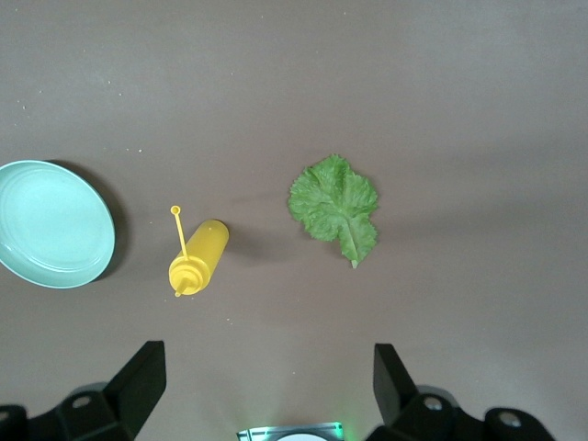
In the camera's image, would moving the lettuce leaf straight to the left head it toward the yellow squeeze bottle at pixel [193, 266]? yes
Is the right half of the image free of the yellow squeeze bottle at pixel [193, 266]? yes
